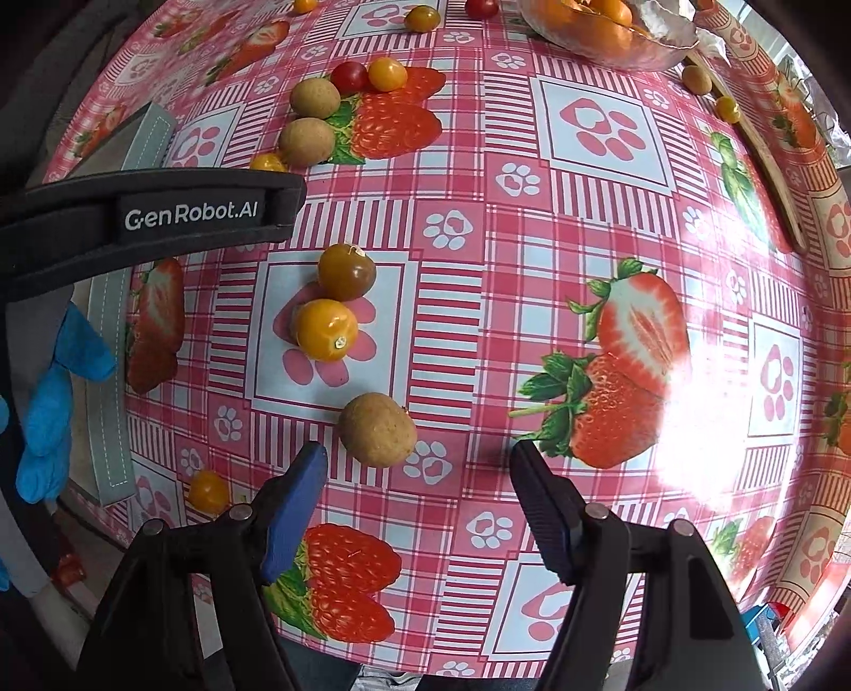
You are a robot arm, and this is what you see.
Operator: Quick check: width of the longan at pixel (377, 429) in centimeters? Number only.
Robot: 2.8
